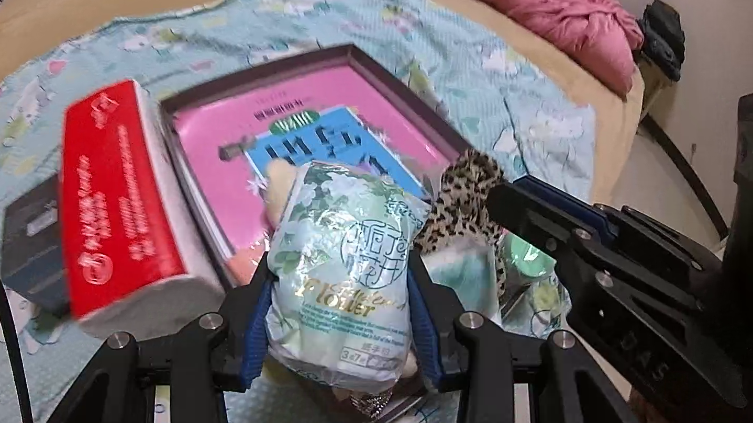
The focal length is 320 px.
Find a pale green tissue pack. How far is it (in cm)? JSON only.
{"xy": [338, 317], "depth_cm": 8.9}
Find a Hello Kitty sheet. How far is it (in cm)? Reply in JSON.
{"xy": [288, 20], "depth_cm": 43.0}
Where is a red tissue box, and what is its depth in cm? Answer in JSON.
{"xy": [140, 272], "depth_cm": 12.1}
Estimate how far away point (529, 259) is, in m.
0.192
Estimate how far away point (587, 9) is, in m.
0.516
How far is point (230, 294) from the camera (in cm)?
9.0
